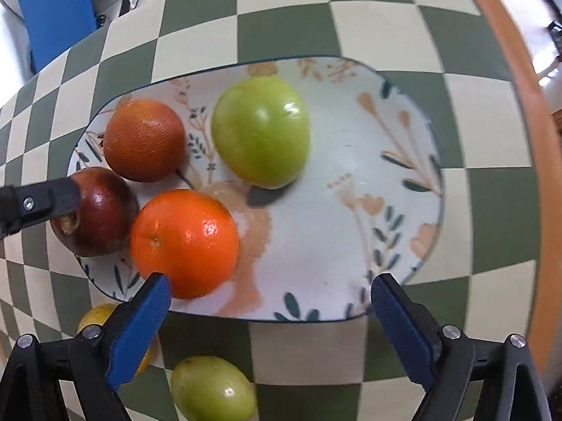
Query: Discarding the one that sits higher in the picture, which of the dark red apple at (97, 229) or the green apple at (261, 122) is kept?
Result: the dark red apple
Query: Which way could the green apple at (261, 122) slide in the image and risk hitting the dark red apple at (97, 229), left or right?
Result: left
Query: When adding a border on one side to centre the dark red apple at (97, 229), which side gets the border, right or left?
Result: left
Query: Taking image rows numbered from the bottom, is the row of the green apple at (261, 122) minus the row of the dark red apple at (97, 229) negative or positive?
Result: positive
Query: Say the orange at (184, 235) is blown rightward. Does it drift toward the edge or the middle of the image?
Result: the middle
